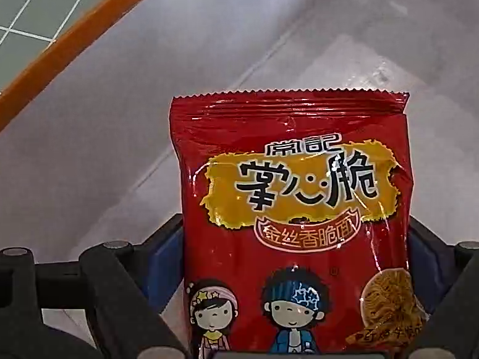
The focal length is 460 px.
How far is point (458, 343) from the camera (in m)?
0.062
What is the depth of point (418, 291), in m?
0.117
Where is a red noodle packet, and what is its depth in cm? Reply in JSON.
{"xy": [293, 228], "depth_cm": 13.1}
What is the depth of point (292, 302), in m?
0.121
